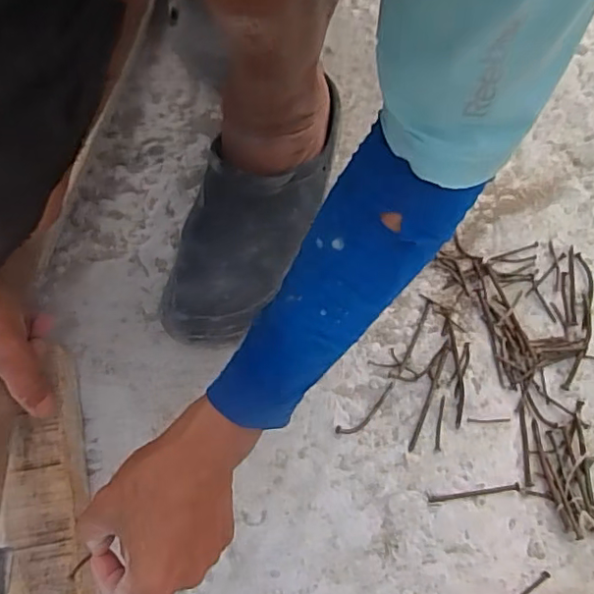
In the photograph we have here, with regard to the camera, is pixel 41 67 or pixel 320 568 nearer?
pixel 41 67

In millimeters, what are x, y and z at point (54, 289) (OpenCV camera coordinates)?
(-217, -5, 514)

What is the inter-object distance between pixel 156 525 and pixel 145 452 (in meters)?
0.044

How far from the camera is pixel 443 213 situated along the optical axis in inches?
12.41

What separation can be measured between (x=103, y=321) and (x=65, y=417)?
0.327ft

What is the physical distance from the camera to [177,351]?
497 mm

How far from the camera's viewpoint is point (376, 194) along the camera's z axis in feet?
1.041

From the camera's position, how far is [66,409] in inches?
17.59

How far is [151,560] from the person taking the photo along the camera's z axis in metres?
0.315

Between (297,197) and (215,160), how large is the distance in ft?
0.242

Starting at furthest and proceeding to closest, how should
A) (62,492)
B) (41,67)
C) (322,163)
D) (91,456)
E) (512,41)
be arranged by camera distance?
(322,163) → (91,456) → (62,492) → (41,67) → (512,41)

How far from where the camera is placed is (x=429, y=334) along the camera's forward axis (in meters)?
0.499

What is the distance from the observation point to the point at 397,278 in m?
0.321

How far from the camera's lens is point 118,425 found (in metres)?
0.475

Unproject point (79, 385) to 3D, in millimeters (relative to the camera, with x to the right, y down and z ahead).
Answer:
(-189, 78, 485)

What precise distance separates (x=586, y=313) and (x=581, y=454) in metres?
0.126

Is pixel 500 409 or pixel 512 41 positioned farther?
pixel 500 409

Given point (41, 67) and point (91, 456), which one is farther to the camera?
point (91, 456)

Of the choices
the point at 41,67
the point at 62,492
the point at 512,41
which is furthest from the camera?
the point at 62,492

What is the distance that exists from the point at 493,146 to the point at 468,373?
24.6 cm

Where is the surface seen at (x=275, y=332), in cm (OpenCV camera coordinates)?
(-1.2, 2.2, 32.6)

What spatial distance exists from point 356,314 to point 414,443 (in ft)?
0.642

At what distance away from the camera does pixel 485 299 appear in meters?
0.504
